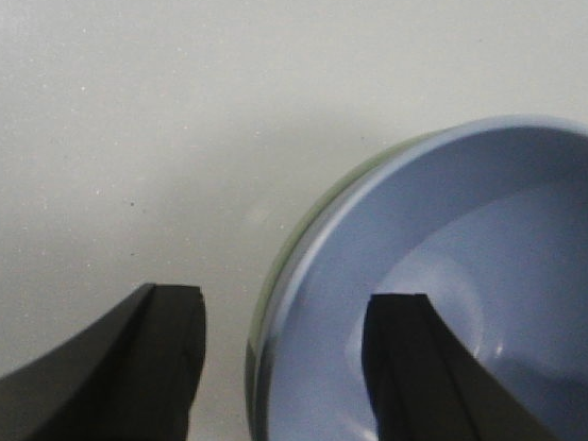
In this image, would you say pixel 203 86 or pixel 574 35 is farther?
pixel 574 35

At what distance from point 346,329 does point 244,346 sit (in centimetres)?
4.5

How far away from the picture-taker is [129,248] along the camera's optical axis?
18.8 cm

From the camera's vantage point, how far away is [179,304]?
107 millimetres

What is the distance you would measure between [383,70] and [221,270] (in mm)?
98

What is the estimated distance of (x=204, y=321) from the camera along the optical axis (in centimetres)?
11.7

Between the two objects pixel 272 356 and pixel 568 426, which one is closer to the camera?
pixel 272 356

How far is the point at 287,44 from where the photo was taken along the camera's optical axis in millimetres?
193

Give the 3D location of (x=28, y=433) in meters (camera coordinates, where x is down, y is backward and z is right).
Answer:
(0.026, -0.066, -0.033)

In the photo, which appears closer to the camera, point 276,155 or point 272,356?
point 272,356

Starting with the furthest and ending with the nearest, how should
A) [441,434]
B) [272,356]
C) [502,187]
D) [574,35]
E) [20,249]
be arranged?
[574,35] > [20,249] > [502,187] > [272,356] > [441,434]

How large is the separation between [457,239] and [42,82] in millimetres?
151

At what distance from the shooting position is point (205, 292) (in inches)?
7.56

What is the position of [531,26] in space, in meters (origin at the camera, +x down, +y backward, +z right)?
(-0.078, -0.209, 0.095)

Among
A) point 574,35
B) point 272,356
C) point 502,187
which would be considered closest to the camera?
point 272,356

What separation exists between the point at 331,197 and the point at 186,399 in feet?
0.366

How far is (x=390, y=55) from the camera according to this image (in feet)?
0.656

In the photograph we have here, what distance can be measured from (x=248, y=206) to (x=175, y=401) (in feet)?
0.368

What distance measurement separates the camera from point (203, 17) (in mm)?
188

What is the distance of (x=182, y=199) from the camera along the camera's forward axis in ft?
0.621

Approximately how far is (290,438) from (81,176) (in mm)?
112

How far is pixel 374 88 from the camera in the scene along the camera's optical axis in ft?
0.654

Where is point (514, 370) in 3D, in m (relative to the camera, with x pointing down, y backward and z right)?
(0.050, -0.176, 0.073)
